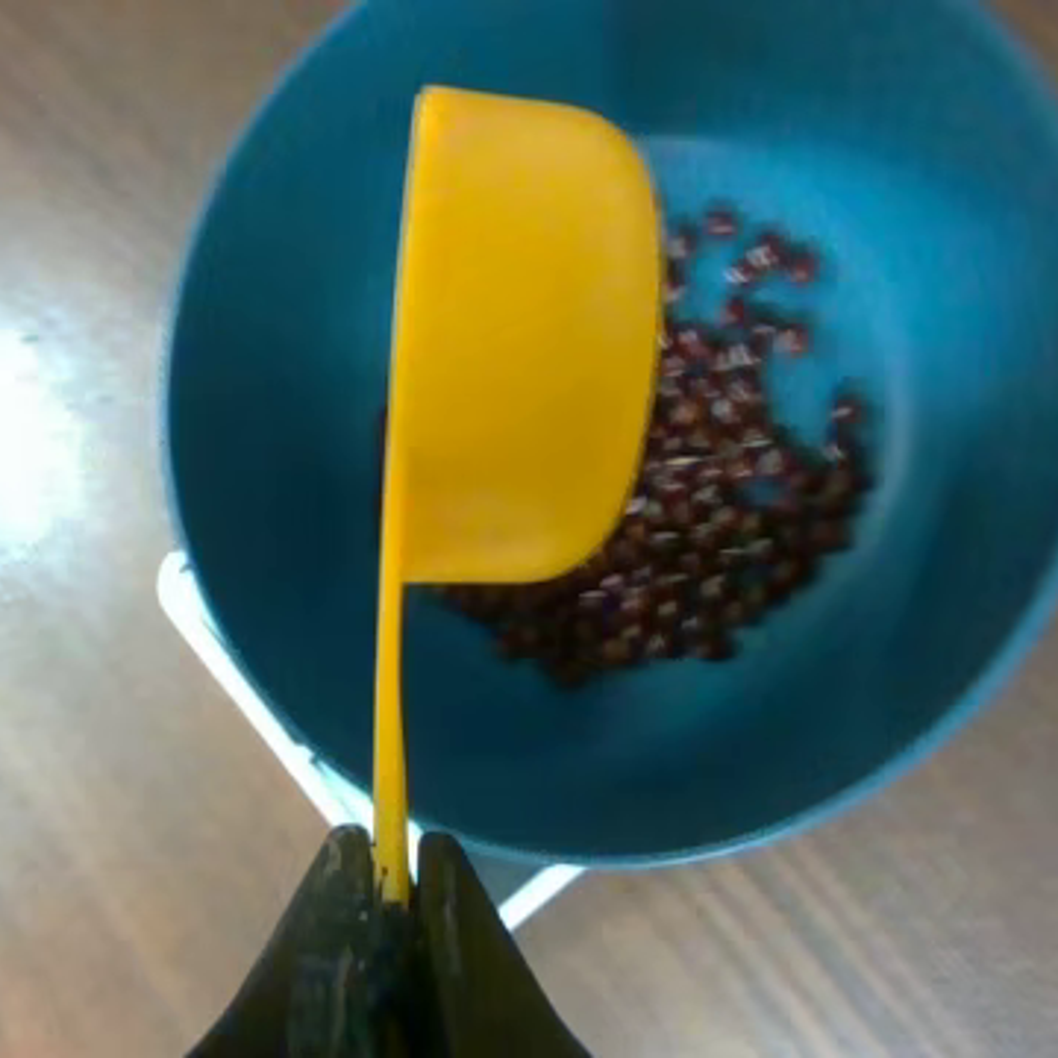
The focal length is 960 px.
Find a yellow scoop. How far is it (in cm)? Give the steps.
Pixel: (527, 280)
Edge pixels: (385, 493), (620, 509)
Span in pixels = sqrt((620 - 385)^2 + (509 - 493)^2) = 236 px
Real span: about 2.8 cm
Depth = focal length * real span / span in pixels = 960 * 2.8 / 236 = 11.4 cm
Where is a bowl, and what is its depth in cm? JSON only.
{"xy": [856, 116], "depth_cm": 17.2}
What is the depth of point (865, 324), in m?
0.200
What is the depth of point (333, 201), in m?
0.218
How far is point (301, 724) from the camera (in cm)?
19.2
